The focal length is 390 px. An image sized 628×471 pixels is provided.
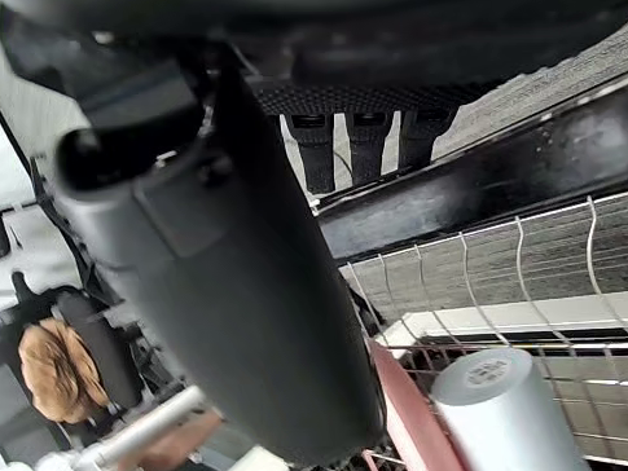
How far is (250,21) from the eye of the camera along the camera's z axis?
0.147 ft

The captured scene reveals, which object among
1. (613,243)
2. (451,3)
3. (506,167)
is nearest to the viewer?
(451,3)

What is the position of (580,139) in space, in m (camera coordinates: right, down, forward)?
(0.066, -0.024, 0.091)

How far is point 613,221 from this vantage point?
0.579 meters

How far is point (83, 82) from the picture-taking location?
0.173ft

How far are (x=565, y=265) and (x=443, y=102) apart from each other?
712 millimetres

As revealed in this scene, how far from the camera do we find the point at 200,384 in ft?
0.218

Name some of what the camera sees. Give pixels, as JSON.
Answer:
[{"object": "cup", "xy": [522, 445]}]

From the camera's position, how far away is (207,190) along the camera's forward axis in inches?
2.03

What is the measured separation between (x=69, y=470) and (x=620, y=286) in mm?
1210

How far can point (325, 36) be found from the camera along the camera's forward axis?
47 mm

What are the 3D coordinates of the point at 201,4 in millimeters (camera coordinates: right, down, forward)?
(-12, -24, 43)

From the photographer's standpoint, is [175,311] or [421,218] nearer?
[175,311]

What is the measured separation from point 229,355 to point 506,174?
0.299 ft

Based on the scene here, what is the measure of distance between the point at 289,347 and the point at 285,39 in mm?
44

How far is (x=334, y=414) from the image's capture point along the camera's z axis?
0.073m

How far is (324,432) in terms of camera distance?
75mm

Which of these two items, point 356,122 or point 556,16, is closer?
point 556,16
